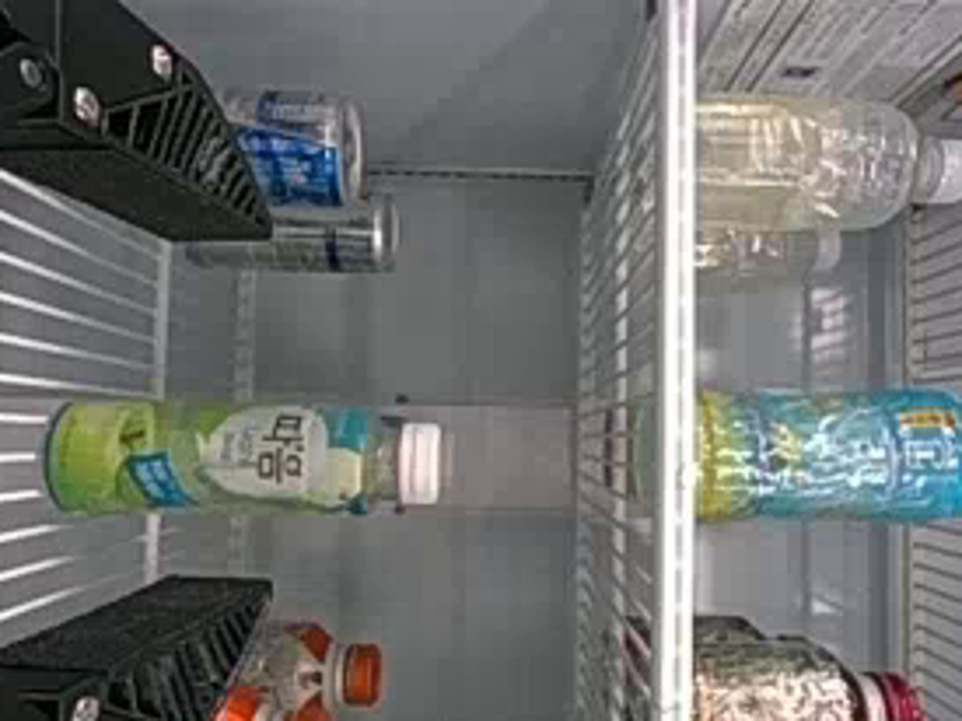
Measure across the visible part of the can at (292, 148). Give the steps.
Physical size ≈ 5.1 cm
Edge pixels: (292, 92), (292, 204)
Size in pixels = 204 − 92 = 112 px
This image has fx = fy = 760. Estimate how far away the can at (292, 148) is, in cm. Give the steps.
Distance = focal length × physical size / size in pixels = 760 × 5.1 / 112 = 34.6 cm
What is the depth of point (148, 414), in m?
0.354
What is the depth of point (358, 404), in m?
0.649
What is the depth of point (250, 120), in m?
0.345
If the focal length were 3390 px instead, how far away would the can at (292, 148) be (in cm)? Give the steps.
Distance = focal length × physical size / size in pixels = 3390 × 5.1 / 112 = 154.4 cm
